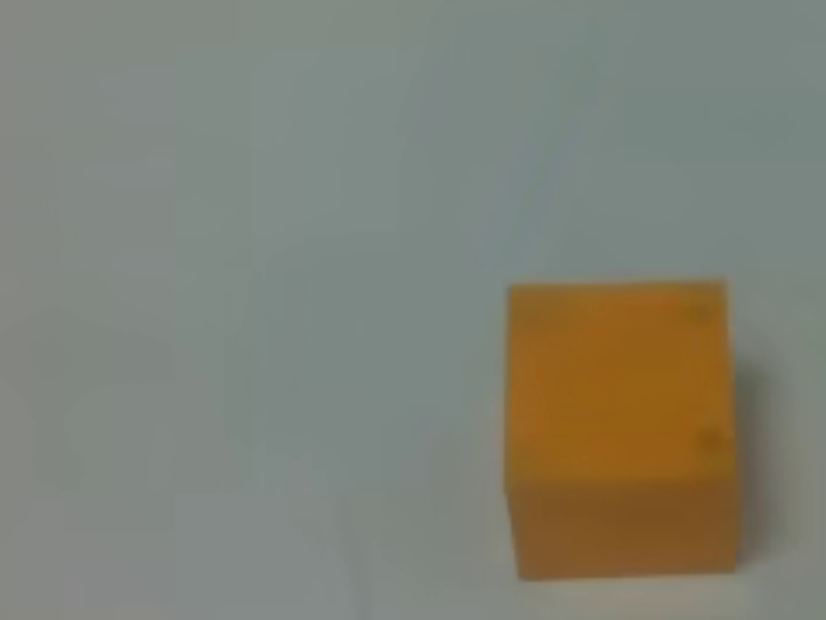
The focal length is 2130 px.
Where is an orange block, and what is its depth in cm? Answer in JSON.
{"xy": [617, 369], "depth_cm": 37.5}
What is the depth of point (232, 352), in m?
0.425
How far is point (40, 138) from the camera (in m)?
0.458
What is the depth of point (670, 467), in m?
0.365
